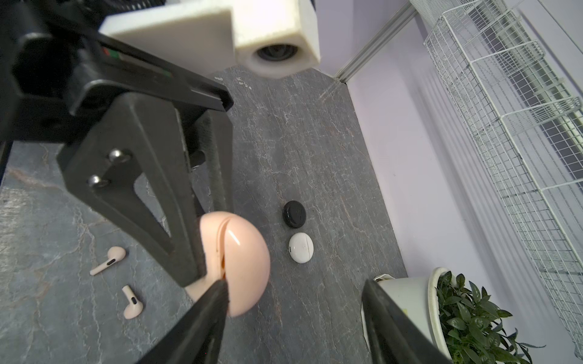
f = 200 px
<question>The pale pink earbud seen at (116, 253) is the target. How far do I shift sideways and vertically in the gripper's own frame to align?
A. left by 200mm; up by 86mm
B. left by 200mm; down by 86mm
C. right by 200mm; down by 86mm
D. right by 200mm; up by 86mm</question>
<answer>B.</answer>
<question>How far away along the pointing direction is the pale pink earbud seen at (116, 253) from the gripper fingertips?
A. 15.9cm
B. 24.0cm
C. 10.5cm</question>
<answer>C.</answer>
